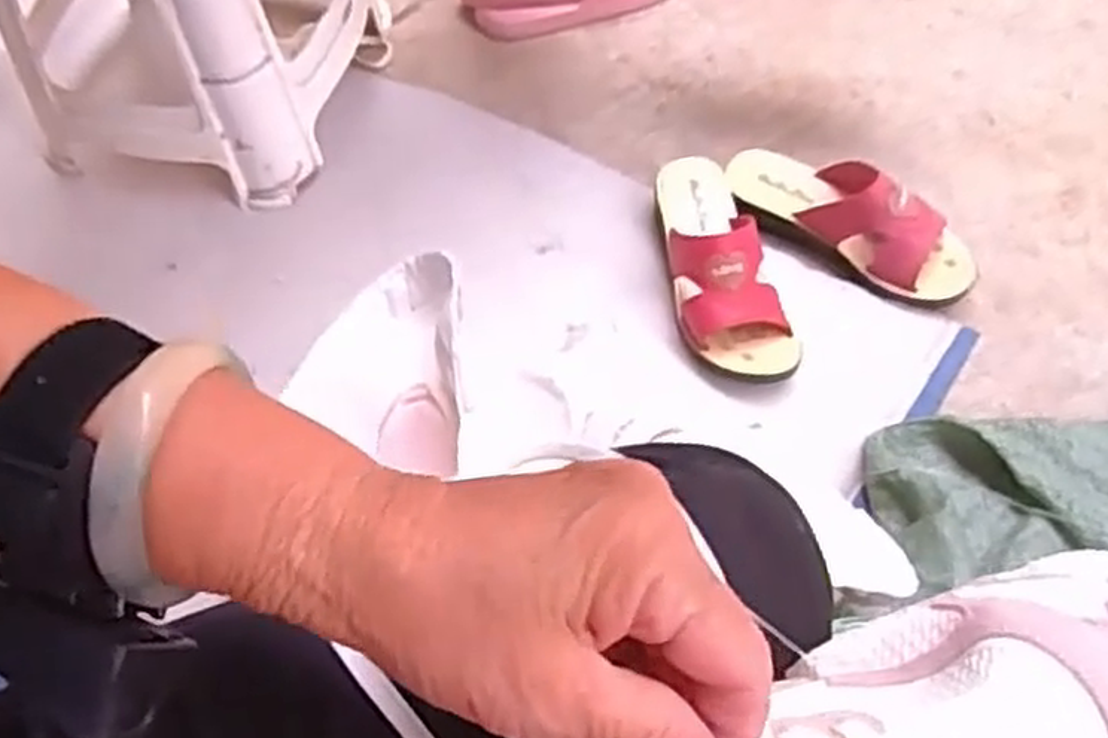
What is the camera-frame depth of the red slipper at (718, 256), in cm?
90.1
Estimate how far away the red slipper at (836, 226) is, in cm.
91.8
